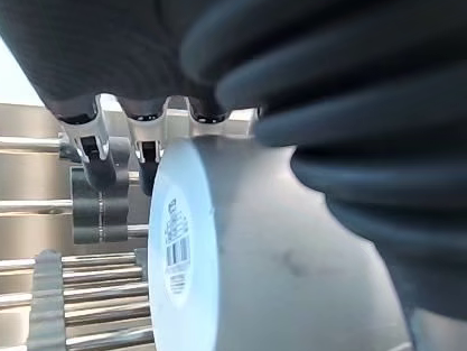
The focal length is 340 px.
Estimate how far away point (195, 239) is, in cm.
8.7
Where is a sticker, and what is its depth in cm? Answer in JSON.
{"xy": [177, 243], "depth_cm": 9.9}
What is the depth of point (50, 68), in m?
0.081
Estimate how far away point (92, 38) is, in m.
0.068
